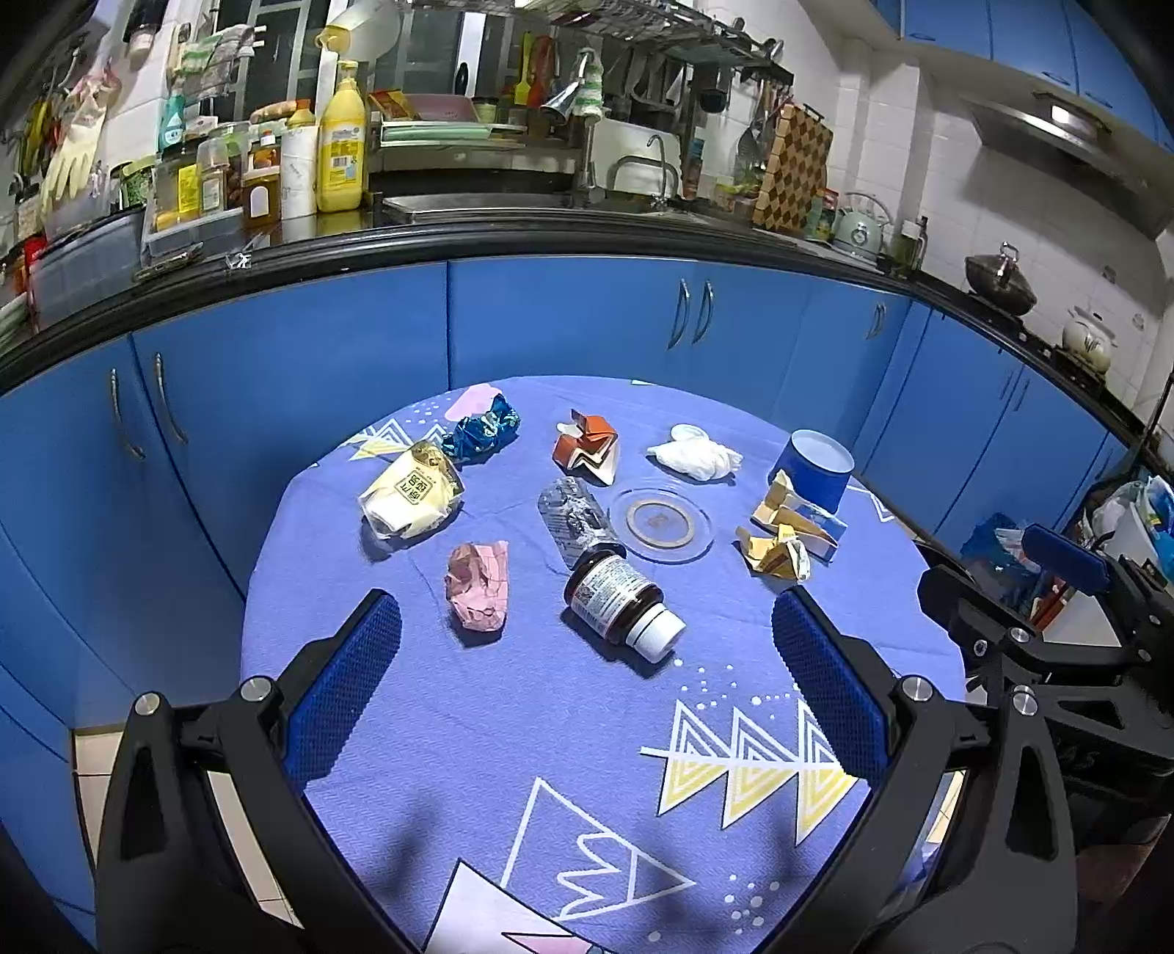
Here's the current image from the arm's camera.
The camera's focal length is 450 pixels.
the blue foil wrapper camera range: 15.0 inches.
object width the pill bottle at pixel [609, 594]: 1.7 inches.
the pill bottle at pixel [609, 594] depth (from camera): 9.6 inches.
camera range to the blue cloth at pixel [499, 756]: 7.7 inches.
